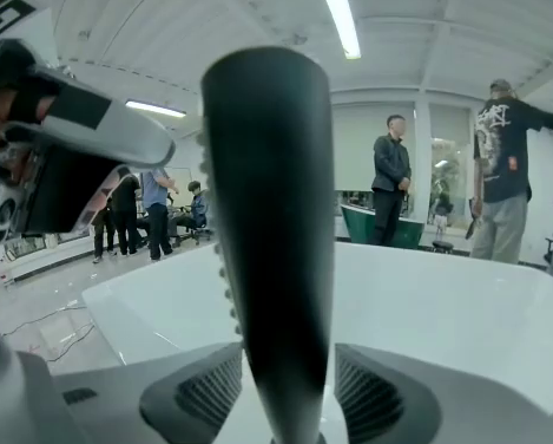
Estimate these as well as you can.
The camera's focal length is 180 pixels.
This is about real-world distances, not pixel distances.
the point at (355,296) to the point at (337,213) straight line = 274 centimetres.
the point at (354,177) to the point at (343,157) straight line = 39 centimetres.
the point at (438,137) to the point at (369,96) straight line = 129 centimetres.
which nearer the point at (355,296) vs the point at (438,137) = The point at (355,296).
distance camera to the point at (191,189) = 325 centimetres.
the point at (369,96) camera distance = 255 centimetres.
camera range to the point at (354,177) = 293 centimetres.
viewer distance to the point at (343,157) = 296 centimetres.
